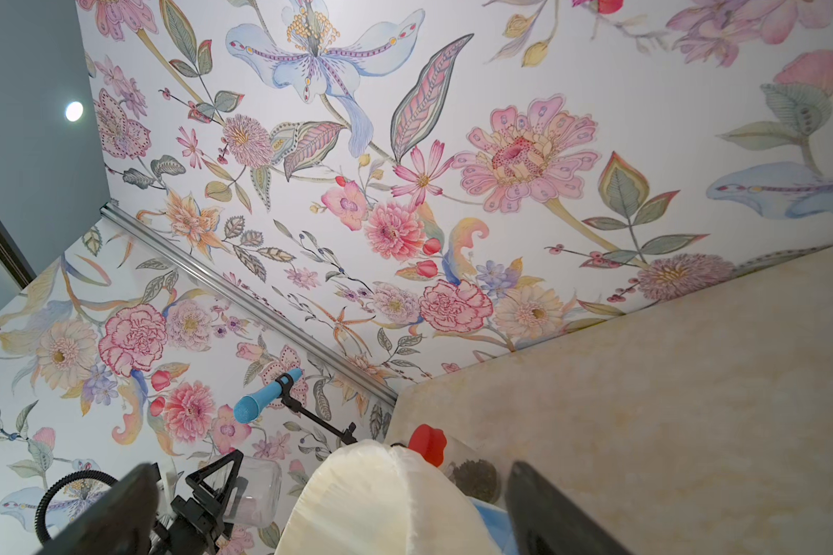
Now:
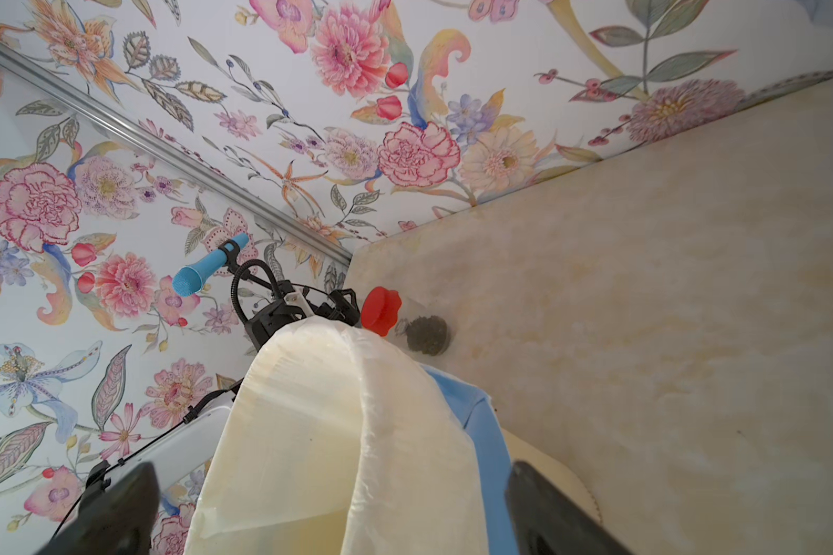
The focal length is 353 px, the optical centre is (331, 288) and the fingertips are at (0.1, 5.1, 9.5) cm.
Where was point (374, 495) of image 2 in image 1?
out of view
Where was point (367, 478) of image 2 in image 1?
out of view
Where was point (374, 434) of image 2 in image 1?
[417, 535]
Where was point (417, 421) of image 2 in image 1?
[456, 532]
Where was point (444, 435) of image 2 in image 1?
[483, 550]
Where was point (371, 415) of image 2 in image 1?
[414, 518]
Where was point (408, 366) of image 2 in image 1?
[448, 484]
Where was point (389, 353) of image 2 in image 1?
[431, 471]
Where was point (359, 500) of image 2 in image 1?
out of view
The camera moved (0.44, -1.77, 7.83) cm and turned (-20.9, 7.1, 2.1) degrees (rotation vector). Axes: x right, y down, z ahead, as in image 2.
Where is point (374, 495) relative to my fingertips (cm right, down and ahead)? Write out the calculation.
Same point in image 1: out of view, so can't triangulate
Estimated depth ≈ 17.4 cm
Right of the camera ≈ 2.1 cm
Down from the camera ≈ 9.6 cm
Offset = (right, down, depth) - fingertips = (2.1, 9.6, 17.4) - (0.1, 5.1, 9.5) = (2.0, 4.5, 7.9) cm
Between the fingers? no
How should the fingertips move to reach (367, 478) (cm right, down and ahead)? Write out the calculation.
Same point in image 1: out of view, so can't triangulate
Estimated depth ≈ 17.7 cm
Right of the camera ≈ 1.8 cm
Down from the camera ≈ 8.9 cm
Offset = (right, down, depth) - fingertips = (1.8, 8.9, 17.7) - (0.1, 5.1, 9.5) = (1.7, 3.8, 8.2) cm
Between the fingers? no
